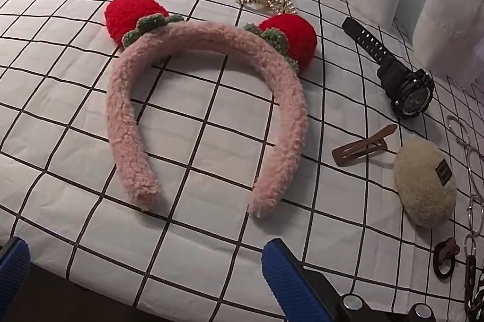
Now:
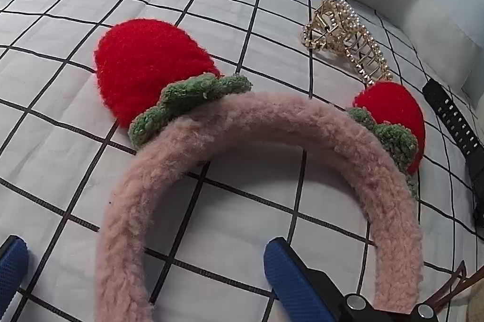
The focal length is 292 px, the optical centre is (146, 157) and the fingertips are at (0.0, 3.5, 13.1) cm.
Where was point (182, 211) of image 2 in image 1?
[152, 82]
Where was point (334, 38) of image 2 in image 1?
out of view
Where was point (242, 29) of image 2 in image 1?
out of view
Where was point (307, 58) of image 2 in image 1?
[238, 10]
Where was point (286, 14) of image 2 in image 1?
out of view
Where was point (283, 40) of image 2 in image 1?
[222, 1]
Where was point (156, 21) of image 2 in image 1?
out of view
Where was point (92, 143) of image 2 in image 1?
[104, 57]
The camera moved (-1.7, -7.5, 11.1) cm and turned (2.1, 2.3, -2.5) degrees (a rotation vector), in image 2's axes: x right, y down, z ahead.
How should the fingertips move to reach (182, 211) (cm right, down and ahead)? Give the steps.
In image 1: (152, 82)
Lens distortion: small
Corrected for the turn = (152, 82) rotated by (-2.1, -2.3, 2.5) degrees = (143, 93)
Parallax in y = 93 - 211 = -118 px
Pixels from centre = 93 - 157 = -64 px
Depth = (focal length · move down - pixels from centre · move ahead) / parallax = (292 · (-7.5) - (-64) · 11.1) / (-118) = (-2190 - (-710.4)) / (-118) = -1479.6 / (-118) = 12.5 cm
Right of the camera = (x - centre x) · depth / focal length = (182 - 146) · 12.5 / 292 = 1.5 cm
Down from the camera = (y - centre y) · depth / focal length = (211 - 157) · 12.5 / 292 = 2.3 cm
From the fingertips = (right, down, depth) - fingertips = (1.5, 2.3, 12.5) - (0.0, 3.5, 13.1) = (1.5, -1.2, -0.6) cm
Would the fingertips close on that exact spot? maybe
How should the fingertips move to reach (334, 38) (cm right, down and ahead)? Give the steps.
In image 1: out of view, so can't triangulate
Depth ≈ 15.6 cm
Right of the camera ≈ 12.8 cm
Down from the camera ≈ -8.1 cm
From the fingertips = (right, down, depth) - fingertips = (12.8, -8.1, 15.6) - (0.0, 3.5, 13.1) = (12.8, -11.6, 2.5) cm
Would the fingertips close on that exact spot? no
